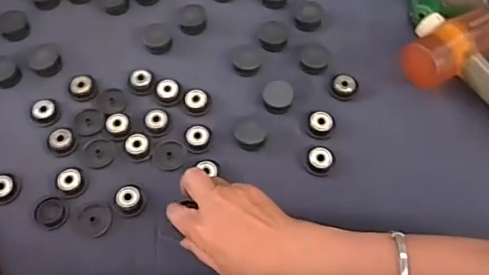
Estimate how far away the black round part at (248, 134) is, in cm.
51.2
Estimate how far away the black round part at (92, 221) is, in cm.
47.6
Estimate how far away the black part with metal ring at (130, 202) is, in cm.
48.4
